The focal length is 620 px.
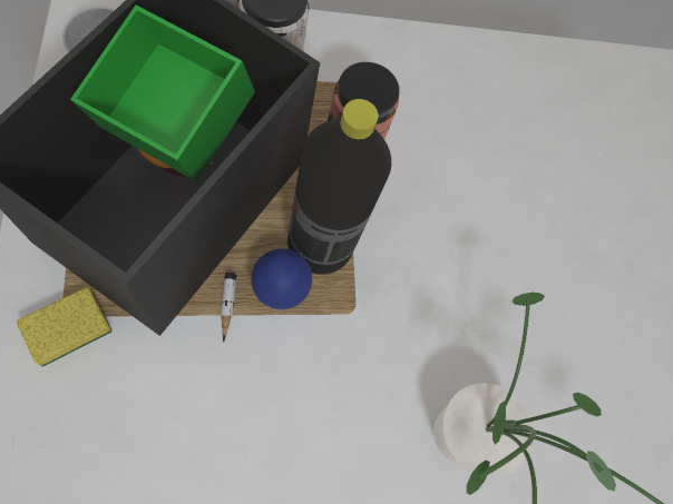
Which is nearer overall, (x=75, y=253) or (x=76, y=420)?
(x=75, y=253)

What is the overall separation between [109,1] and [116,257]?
0.395 metres

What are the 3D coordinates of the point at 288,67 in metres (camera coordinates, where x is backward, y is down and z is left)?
(-0.678, -0.201, 0.053)

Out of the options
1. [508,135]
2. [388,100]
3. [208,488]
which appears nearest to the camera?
[208,488]

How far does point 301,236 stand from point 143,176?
0.812 feet

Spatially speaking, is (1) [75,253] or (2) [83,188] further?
(2) [83,188]

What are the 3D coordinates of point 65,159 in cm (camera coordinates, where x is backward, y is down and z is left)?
(-70.8, -10.5, 30.9)

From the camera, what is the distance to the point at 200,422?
28.50 inches

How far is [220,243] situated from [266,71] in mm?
205

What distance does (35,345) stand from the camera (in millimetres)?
702

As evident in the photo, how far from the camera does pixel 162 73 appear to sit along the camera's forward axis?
67.6 centimetres

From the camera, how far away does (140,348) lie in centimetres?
74.3

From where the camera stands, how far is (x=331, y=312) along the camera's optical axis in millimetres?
789

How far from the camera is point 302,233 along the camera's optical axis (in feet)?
2.314

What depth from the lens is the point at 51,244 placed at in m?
0.645

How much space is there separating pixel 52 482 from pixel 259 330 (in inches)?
11.07

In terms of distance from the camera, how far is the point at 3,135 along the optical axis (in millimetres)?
593

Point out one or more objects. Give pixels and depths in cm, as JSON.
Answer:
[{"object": "ball", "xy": [281, 279], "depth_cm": 71.9}, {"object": "bottle", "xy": [338, 187], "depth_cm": 57.8}, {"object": "sponge", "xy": [64, 326], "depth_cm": 71.3}, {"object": "marker", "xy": [227, 302], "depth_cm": 76.1}]
